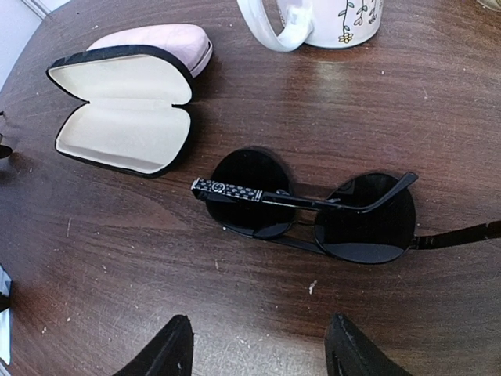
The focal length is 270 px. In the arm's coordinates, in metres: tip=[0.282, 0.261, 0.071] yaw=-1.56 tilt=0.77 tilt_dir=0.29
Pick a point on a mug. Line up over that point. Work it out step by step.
Mug: at (326, 23)
Going straight down, the gripper lands at: (284, 307)
Offset right in the picture ≈ 0.047 m
Offset up in the picture ≈ 0.181 m
Picture right, in the arm's axes = (cos(yaw), sin(yaw)) = (cos(-1.56), sin(-1.56)) = (0.011, -1.000)
Picture up, in the arm's axes = (-sin(yaw), cos(yaw)) = (1.000, 0.011)
Move = offset right × picture right + offset up × picture up = 0.047 × (0.011, -1.000) + 0.181 × (1.000, 0.011) = (0.182, -0.045) m
Target = tip + move = (0.282, 0.261) + (0.182, -0.045) = (0.464, 0.216) m
Distance to move = √(0.182² + (-0.045)²) = 0.187 m
Already lined up (within 0.02 m)? 0.187 ≥ 0.02, so no
